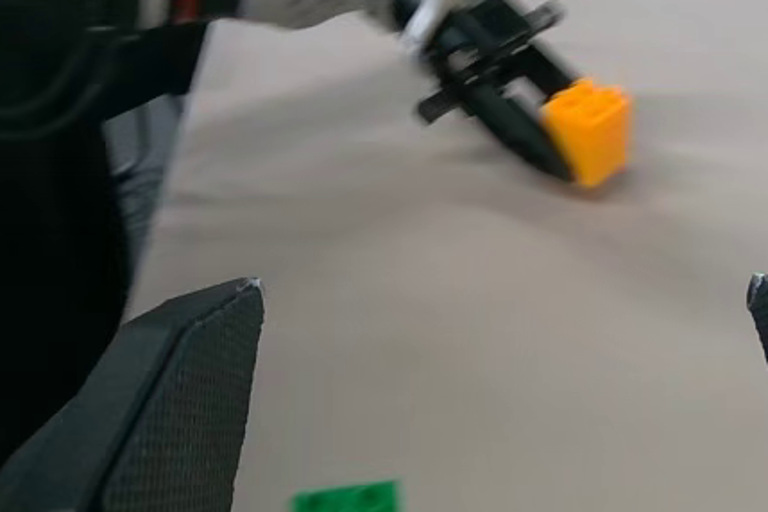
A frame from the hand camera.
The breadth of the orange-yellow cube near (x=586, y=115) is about 1.6 inches.
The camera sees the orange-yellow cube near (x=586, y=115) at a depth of 13.5 inches.
